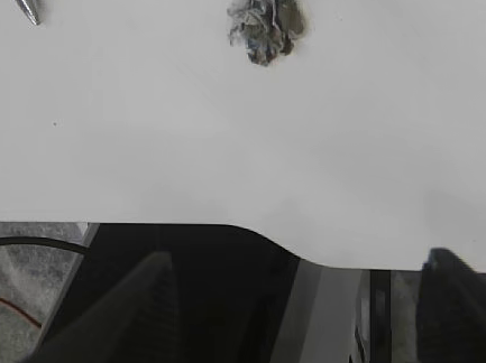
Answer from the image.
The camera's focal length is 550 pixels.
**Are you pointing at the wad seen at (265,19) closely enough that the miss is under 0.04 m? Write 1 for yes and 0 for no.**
1

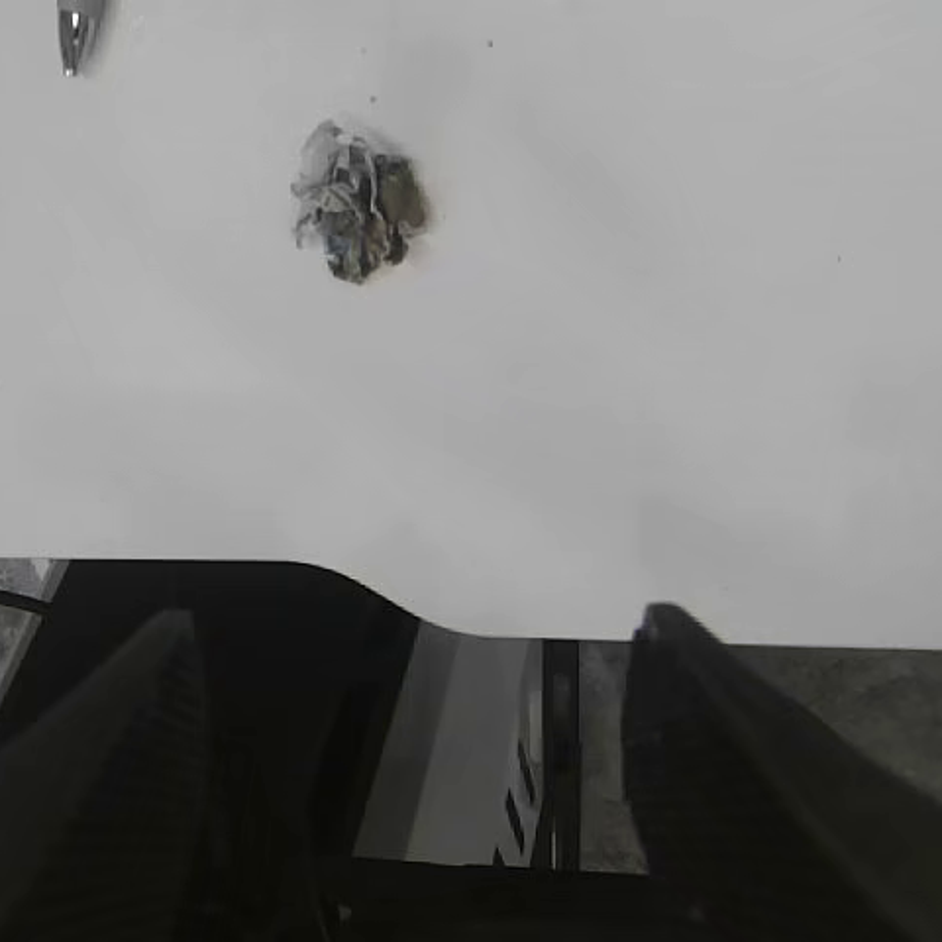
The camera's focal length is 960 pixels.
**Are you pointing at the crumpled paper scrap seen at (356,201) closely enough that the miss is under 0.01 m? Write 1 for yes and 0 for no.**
0

